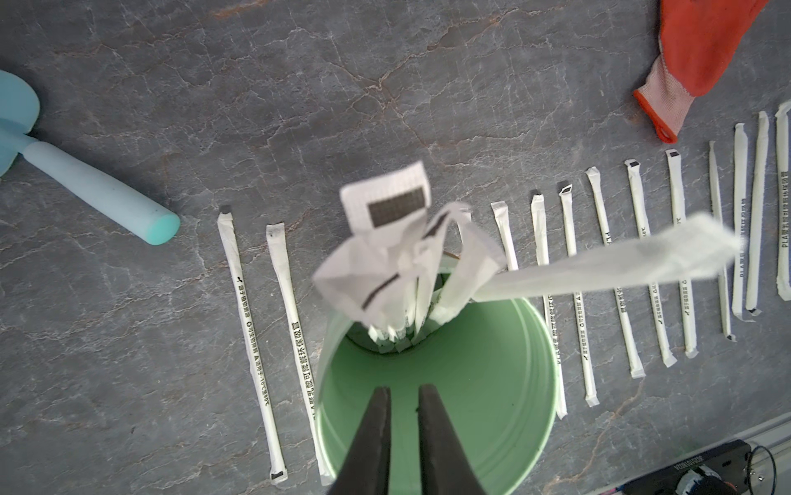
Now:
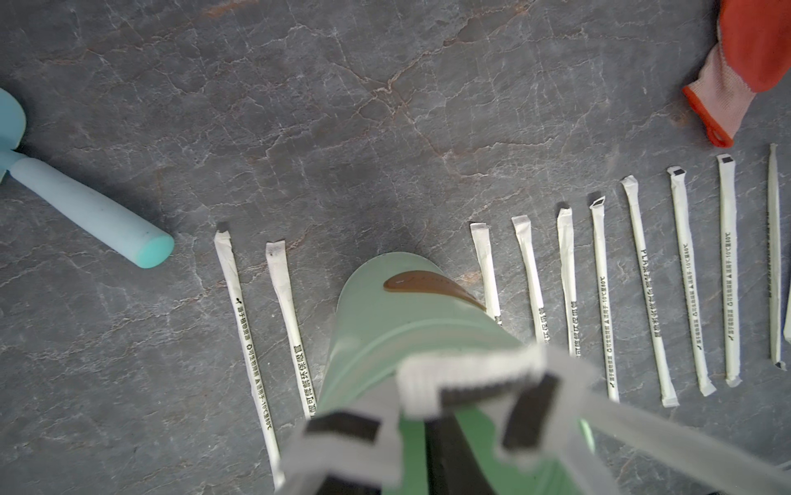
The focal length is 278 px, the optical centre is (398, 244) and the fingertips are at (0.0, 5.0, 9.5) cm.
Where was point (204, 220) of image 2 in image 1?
[207, 204]
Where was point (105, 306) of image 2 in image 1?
[108, 286]
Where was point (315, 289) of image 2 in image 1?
[312, 269]
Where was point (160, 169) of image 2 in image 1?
[167, 155]
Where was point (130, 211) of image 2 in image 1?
[139, 192]
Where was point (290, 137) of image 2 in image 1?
[290, 127]
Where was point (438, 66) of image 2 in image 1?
[422, 67]
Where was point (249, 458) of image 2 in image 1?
[246, 437]
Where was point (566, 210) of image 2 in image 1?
[539, 197]
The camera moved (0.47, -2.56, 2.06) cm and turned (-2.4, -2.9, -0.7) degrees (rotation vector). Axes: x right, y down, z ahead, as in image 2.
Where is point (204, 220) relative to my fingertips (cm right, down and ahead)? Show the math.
Same point in image 1: (207, 204)
Lens distortion: small
With the camera's turn undone = (207, 204) rotated by (2.4, 2.9, 0.7) degrees = (226, 191)
Shift in y = 191 - 220 = -29 px
Pixels from centre = 191 - 244 = -53 px
Depth = (focal length * move down - pixels from centre * move ahead) / shift = (278 * (-2.56) - (-53) * 2.06) / (-29) = (-711.68 - (-109.18)) / (-29) = -602.5 / (-29) = 20.8 cm
Right of the camera ~ -14.6 cm
Down from the camera ~ -1.6 cm
Offset = (right, down, depth) - fingertips = (-14.6, -1.6, 20.8) - (0.0, 5.0, 9.5) = (-14.6, -6.6, 11.3) cm
Would the fingertips close on that exact spot? no
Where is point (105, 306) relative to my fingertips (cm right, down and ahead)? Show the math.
Same point in image 1: (108, 286)
Lens distortion: small
With the camera's turn undone = (108, 286) rotated by (2.4, 2.9, 0.7) degrees = (137, 269)
Shift in y = 269 - 306 = -37 px
Pixels from centre = 269 - 244 = 25 px
Depth = (focal length * move down - pixels from centre * move ahead) / shift = (278 * (-2.56) - 25 * 2.06) / (-37) = (-711.68 - 51.5) / (-37) = -763.18 / (-37) = 20.6 cm
Right of the camera ~ -21.8 cm
Down from the camera ~ 4.3 cm
Offset = (right, down, depth) - fingertips = (-21.8, 4.3, 20.6) - (0.0, 5.0, 9.5) = (-21.8, -0.7, 11.1) cm
Would the fingertips close on that exact spot? no
